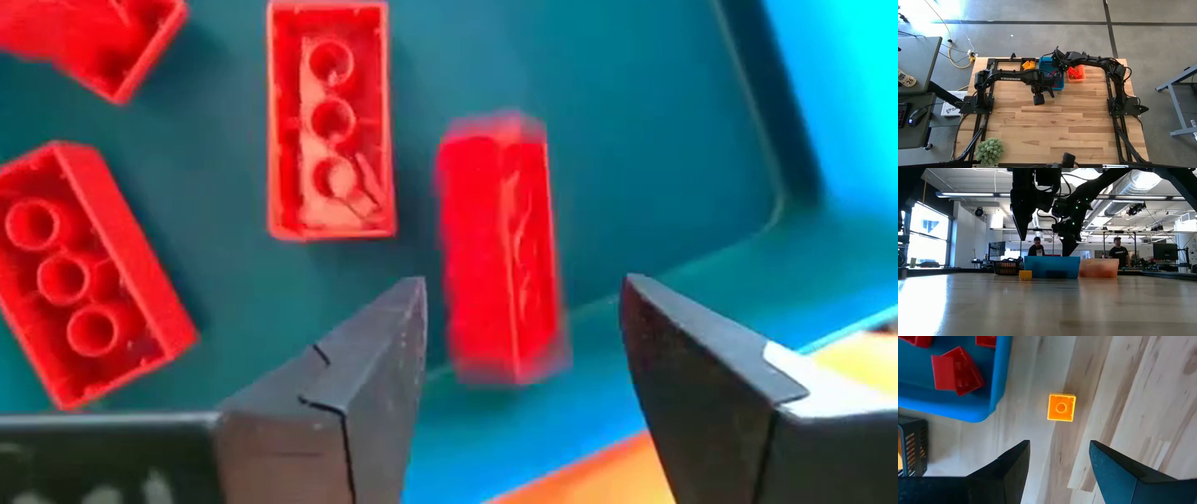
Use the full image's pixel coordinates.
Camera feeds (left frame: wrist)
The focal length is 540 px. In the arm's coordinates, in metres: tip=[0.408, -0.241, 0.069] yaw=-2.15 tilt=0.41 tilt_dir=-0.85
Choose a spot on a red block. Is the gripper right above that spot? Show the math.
Red block: pixel (501, 245)
Going straight down, the gripper lands at: (503, 283)
Gap right in the image: about -0.001 m
Gap up in the image: about 0.010 m
Image right, in the arm's axes = (cos(yaw), sin(yaw)) = (cos(-2.15), sin(-2.15)) = (-0.547, -0.837)
Image up, in the arm's axes = (-sin(yaw), cos(yaw)) = (0.837, -0.547)
Move = gap right * image right + gap up * image up = -0.001 * (-0.547, -0.837) + 0.010 * (0.837, -0.547) = (0.009, -0.005) m
New position = tip + move = (0.408, -0.241) + (0.009, -0.005) = (0.417, -0.246) m
Distance to move = sqrt(0.009^2 + (-0.005)^2) = 0.010 m
Lined up (within 0.02 m)? 0.010 < 0.02, so yes
